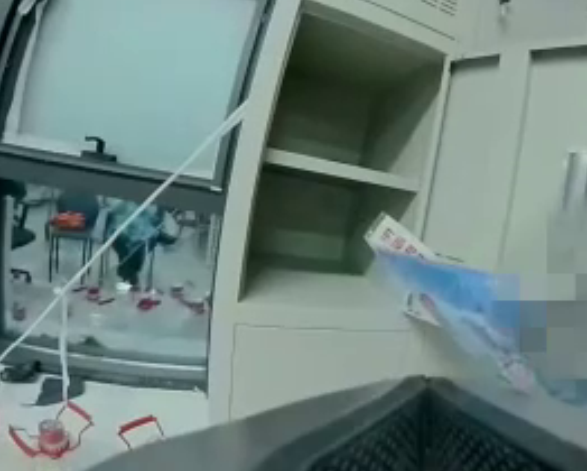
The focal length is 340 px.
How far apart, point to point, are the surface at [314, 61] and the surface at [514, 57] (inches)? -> Straight line: 17.1 inches.
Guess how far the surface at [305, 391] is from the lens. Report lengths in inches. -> About 19.5 inches from the camera.
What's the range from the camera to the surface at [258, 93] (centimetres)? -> It's roughly 43.1 centimetres from the lens.
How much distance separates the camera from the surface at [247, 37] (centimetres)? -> Depth: 109.9 centimetres.
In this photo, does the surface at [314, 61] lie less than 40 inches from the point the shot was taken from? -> yes
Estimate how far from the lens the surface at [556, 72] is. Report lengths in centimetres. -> Somewhere near 31.4 centimetres.
